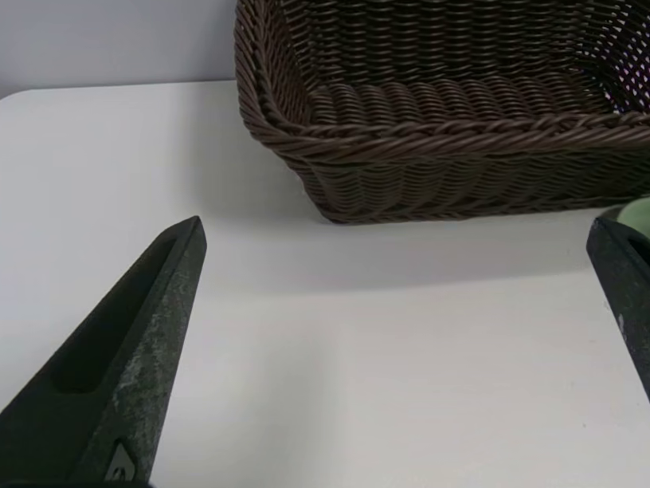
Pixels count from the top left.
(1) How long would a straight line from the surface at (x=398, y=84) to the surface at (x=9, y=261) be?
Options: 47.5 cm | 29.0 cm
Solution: 29.0 cm
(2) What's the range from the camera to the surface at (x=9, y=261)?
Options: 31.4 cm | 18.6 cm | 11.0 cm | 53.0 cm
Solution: 31.4 cm
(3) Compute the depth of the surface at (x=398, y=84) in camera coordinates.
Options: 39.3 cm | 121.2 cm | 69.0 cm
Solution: 39.3 cm
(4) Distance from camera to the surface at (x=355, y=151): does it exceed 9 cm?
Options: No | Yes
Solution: Yes
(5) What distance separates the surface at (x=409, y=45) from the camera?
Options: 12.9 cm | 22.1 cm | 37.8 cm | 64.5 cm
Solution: 37.8 cm
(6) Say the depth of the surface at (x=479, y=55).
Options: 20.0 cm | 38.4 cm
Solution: 38.4 cm
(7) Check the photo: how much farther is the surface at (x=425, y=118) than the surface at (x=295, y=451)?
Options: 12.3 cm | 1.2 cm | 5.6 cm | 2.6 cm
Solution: 12.3 cm
